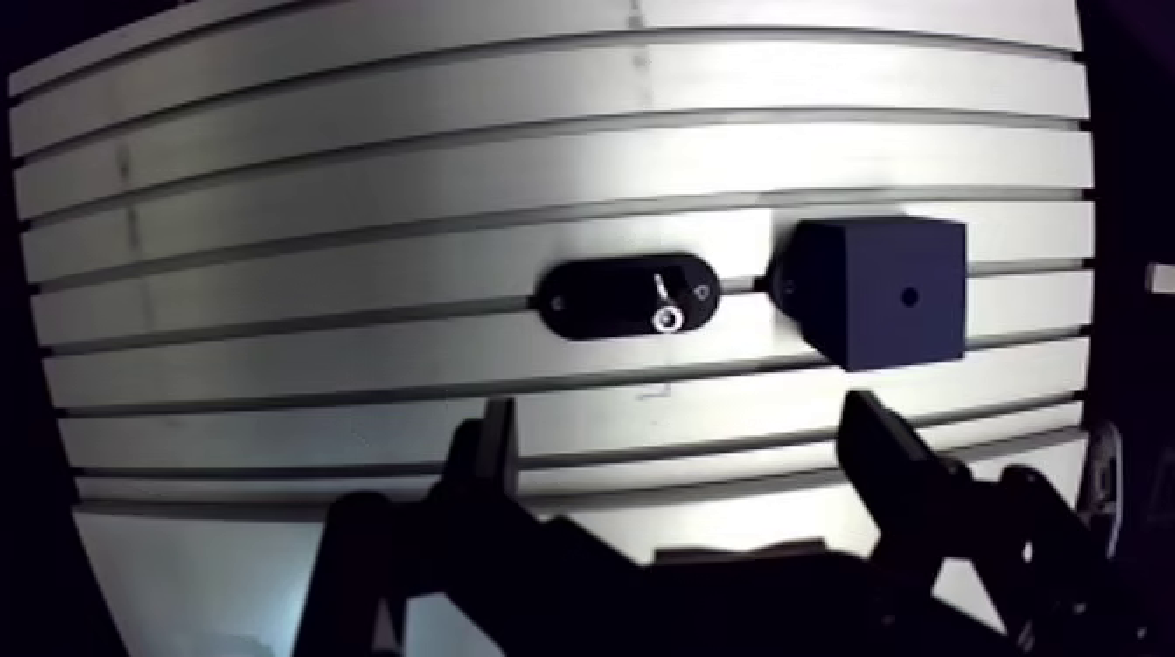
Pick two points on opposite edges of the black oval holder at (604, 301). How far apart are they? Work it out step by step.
True size ≈ 4.4 cm
Opposite edges: (622, 257), (629, 335)
Size in pixels = √((629 − 622)² + (335 − 257)²) = 78 px
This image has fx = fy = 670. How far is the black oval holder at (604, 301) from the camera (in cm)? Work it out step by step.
Distance from the camera = focal length × true size ÷ size in pixels = 670 × 4.4 ÷ 78 = 37.8 cm
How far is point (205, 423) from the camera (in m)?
0.414
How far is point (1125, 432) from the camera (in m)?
0.409
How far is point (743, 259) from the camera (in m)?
0.382
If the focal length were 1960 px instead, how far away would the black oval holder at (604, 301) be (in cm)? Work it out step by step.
Distance from the camera = focal length × true size ÷ size in pixels = 1960 × 4.4 ÷ 78 = 110.6 cm
